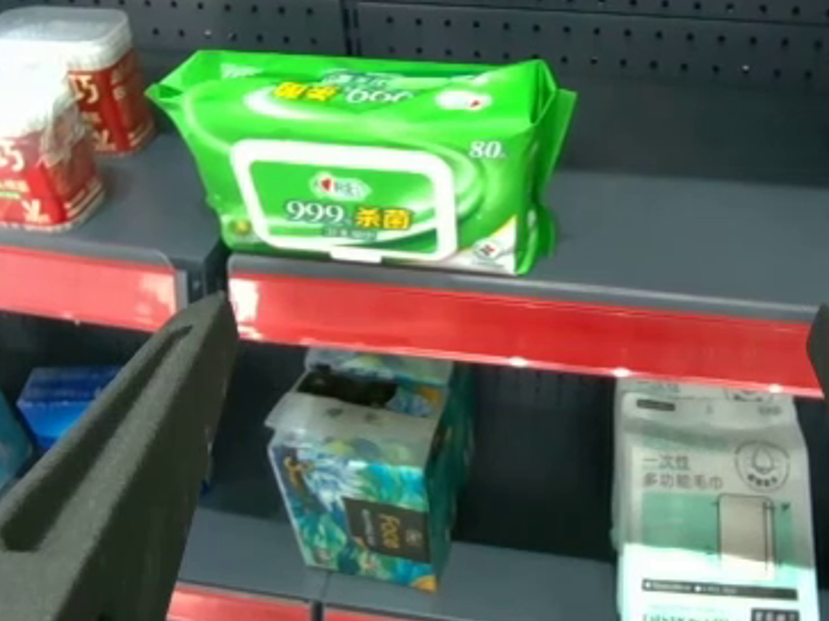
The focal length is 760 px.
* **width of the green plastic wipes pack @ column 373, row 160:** 4.0 inches
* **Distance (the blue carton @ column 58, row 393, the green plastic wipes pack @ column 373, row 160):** 19.1 inches
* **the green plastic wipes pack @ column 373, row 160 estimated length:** 7.1 inches
